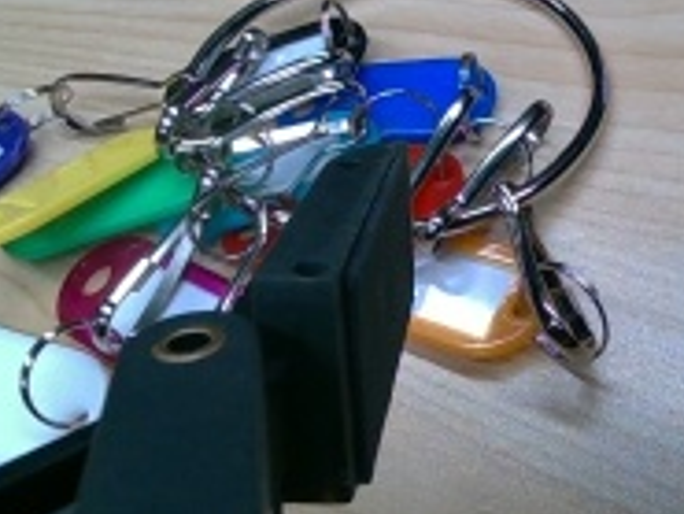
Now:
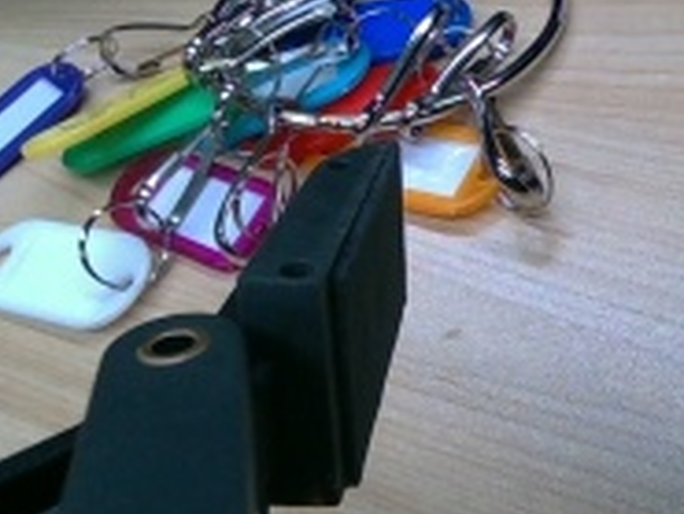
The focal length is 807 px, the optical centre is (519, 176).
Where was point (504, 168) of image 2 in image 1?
[550, 315]
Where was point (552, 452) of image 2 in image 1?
out of view
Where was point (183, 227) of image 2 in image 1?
hidden
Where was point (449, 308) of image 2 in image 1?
[476, 478]
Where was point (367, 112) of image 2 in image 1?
hidden
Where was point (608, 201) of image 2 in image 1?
[663, 349]
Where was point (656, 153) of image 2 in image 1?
out of view
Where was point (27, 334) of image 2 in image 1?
out of view
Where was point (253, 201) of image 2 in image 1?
hidden
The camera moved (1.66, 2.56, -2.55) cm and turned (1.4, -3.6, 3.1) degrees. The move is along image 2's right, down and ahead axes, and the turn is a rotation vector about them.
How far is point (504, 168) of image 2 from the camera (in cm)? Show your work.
Same point in image 1: (550, 315)
Lens distortion: small
With the camera's turn undone = (550, 315) rotated by (-1.4, 3.6, -3.1) degrees = (609, 333)
Parallax in y = 333 - 168 = 165 px
Pixels from centre = 333 - 176 = 157 px
Depth = (focal length * move down - pixels from centre * move ahead) / parallax = (807 * 2.56 - 157 * (-2.55)) / 165 = (2065.92 - (-400.35)) / 165 = 2466.27 / 165 = 14.9 cm
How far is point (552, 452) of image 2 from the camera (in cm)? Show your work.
Same point in image 1: out of view, so can't triangulate
Depth ≈ 12.8 cm
